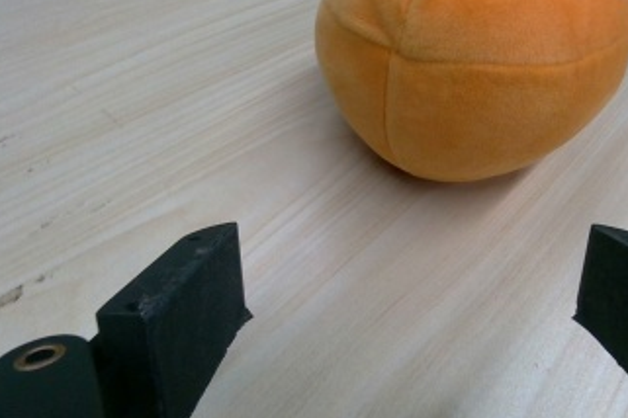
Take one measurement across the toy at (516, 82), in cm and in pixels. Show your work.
Real size ≈ 11.6 cm
Opposite edges: (327, 82), (621, 82)
Size in pixels = 621 - 327 = 294 px
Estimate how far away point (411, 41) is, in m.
0.137
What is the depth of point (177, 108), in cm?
21.6
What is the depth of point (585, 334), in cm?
15.8
